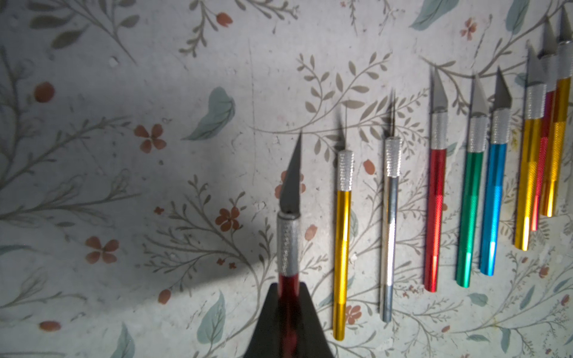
> Which sits further from the lens, the red knife seen at (287, 244) or the spot at pixel (183, 93)?
1) the red knife seen at (287, 244)
2) the spot at pixel (183, 93)
2
> Which sits further from the lens, the spot at pixel (265, 345) or the counter seen at (124, 92)?
1) the counter seen at (124, 92)
2) the spot at pixel (265, 345)
1
> Which sits further from the lens, the spot at pixel (413, 150) or the spot at pixel (371, 336)?
1) the spot at pixel (413, 150)
2) the spot at pixel (371, 336)
2
> Which sits further from the lens, the spot at pixel (360, 92) or the spot at pixel (478, 325)?
1) the spot at pixel (360, 92)
2) the spot at pixel (478, 325)
2
> The spot at pixel (149, 336): less than 20 centimeters from camera?
1) No
2) Yes
2
> If I drew a straight line from the red knife seen at (287, 244) to the spot at pixel (183, 93), how long would it be?
1) 4.8 centimeters
2) 11.7 centimeters
3) 3.1 centimeters
4) 7.5 centimeters
4
> how far is the counter seen at (124, 92) from the spot at pixel (265, 345) in real life
1) 10.4 centimeters
2) 48.5 centimeters
3) 4.8 centimeters
4) 22.4 centimeters
1
